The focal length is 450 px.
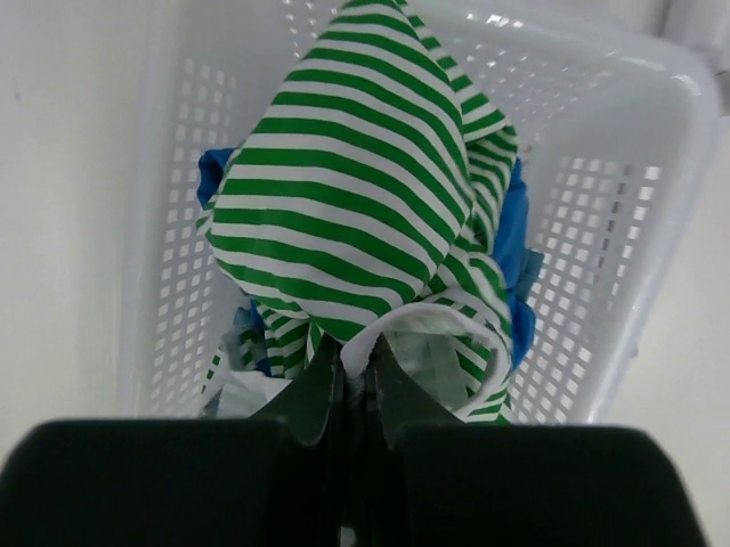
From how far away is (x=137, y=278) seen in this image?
8.93 inches

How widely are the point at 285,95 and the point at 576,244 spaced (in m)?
0.20

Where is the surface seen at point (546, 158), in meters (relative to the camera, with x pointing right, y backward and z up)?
(0.123, -0.301, 0.081)

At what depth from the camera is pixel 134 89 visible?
296 mm

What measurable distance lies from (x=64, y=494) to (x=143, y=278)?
218mm

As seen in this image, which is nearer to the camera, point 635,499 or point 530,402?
point 635,499

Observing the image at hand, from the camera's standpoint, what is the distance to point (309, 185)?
5.16 inches

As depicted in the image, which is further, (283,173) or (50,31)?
(50,31)

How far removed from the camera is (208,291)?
0.959ft

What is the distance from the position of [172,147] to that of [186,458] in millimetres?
216

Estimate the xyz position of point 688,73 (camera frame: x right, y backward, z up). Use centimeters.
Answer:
(14.9, -20.4, 9.5)

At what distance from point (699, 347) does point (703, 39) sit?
0.758 feet

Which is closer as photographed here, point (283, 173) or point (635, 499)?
point (635, 499)

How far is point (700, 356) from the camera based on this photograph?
1.189 ft

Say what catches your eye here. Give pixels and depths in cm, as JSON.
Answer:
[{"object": "basket", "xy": [639, 262], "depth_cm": 23.0}]

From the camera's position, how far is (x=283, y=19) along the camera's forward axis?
223 millimetres

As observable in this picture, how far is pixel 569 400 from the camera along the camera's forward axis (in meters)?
0.26

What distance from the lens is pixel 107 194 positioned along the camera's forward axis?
31.6 cm
